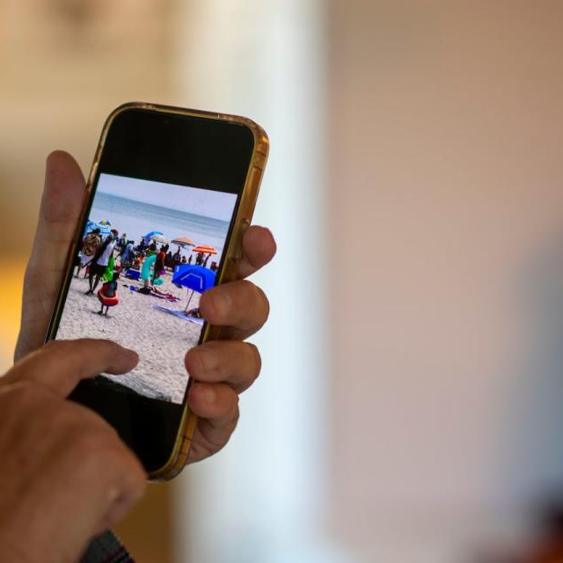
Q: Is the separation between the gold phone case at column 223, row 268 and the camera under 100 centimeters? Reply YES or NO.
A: YES.
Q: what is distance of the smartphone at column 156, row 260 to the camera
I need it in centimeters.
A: 47.2 centimeters.
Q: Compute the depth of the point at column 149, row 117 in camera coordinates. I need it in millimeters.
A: 486 millimeters.
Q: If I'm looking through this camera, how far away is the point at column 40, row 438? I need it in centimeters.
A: 34.0 centimeters.
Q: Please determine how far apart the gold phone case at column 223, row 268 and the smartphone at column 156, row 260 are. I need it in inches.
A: 1.1 inches.
